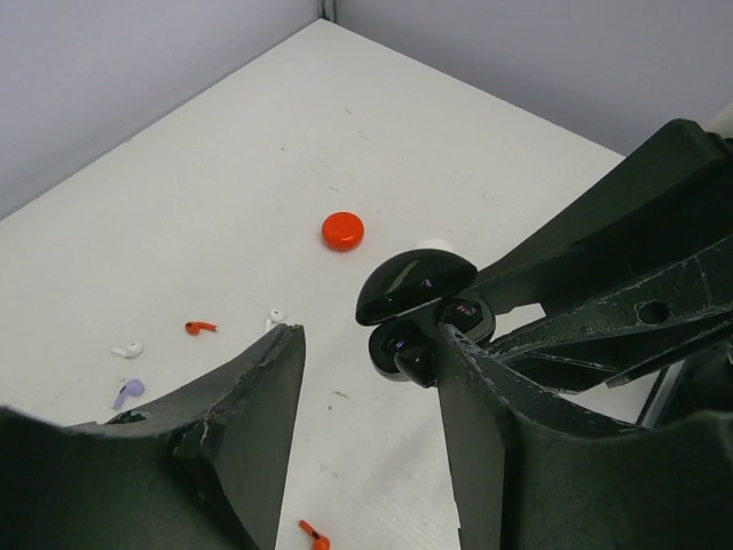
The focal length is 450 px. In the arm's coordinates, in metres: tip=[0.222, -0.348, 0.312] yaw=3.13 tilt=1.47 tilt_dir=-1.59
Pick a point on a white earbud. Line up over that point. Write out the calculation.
White earbud: at (133, 348)
Where the gripper would land: (366, 360)
Offset right in the image: about -0.235 m
Offset up in the image: about 0.122 m
Image right, in the arm's axes = (cos(yaw), sin(yaw)) = (cos(3.13), sin(3.13)) = (-1.000, 0.012)
Image up, in the arm's axes = (-sin(yaw), cos(yaw)) = (-0.012, -1.000)
Move = offset right * image right + offset up * image up = -0.235 * (-1.000, 0.012) + 0.122 * (-0.012, -1.000) = (0.234, -0.125) m
Target = tip + move = (0.222, -0.348) + (0.234, -0.125) = (0.456, -0.473) m
Length of the move = sqrt(0.234^2 + (-0.125)^2) = 0.265 m
Lined up to begin with (within 0.02 m)? 0.265 >= 0.02, so no
